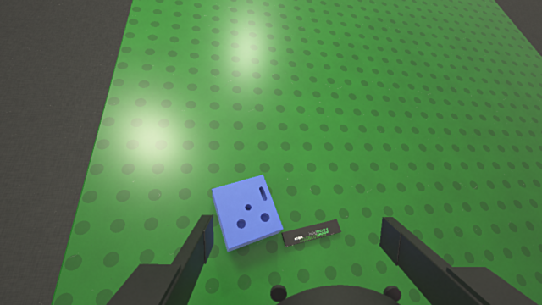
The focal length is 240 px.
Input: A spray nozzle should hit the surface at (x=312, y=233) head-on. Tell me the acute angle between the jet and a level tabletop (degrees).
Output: ~90 deg
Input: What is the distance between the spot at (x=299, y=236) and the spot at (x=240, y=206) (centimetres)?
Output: ~8cm
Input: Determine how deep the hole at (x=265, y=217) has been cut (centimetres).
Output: ~1cm
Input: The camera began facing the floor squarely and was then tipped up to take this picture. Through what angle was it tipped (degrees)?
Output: ~30 deg
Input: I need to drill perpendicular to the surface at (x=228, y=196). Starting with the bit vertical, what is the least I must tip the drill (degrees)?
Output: ~0 deg
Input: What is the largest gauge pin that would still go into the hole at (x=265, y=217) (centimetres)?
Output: ~1cm
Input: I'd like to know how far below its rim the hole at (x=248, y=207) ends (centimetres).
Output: ~1cm
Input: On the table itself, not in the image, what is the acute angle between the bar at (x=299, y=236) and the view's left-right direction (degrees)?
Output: ~15 deg
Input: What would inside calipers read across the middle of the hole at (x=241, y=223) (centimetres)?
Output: ~1cm
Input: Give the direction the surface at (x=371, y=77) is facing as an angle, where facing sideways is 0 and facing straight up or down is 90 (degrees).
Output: ~90 deg
